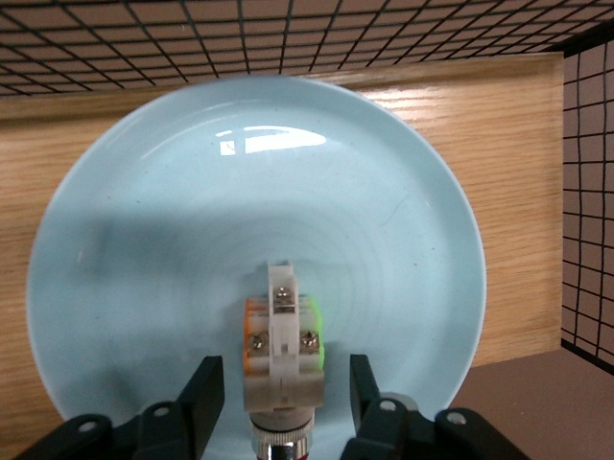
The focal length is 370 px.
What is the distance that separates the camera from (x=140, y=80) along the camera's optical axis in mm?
150

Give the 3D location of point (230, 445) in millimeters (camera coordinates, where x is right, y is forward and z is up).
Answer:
(-37, 171, -98)

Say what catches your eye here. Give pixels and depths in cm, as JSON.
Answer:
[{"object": "plate", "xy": [259, 192], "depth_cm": 16.1}, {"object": "red button", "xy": [283, 335], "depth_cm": 13.9}]

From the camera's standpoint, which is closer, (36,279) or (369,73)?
(36,279)

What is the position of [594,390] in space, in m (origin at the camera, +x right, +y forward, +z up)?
(0.319, 0.414, -0.175)

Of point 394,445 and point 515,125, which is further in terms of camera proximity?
point 515,125

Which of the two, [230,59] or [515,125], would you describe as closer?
[230,59]

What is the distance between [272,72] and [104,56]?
2.63 inches

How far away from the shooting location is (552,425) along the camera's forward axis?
41.2 cm

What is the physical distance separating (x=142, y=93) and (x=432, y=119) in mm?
127

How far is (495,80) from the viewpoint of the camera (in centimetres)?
17.3

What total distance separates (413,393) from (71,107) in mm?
197

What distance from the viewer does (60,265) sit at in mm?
142

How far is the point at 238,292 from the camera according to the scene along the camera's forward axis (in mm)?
167

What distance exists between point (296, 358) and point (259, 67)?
0.392 feet

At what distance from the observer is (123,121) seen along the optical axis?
131 millimetres

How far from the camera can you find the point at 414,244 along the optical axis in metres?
0.175

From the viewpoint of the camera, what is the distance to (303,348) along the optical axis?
143mm
